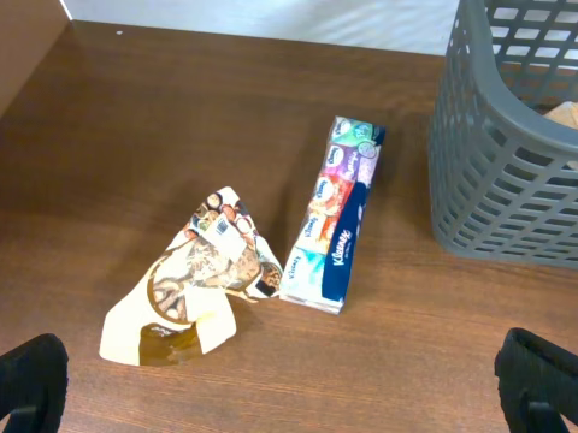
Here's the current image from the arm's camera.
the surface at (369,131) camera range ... 53 cm
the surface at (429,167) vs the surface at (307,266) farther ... The surface at (429,167)
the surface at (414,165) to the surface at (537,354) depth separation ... 49 cm
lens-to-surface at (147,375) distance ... 44 cm
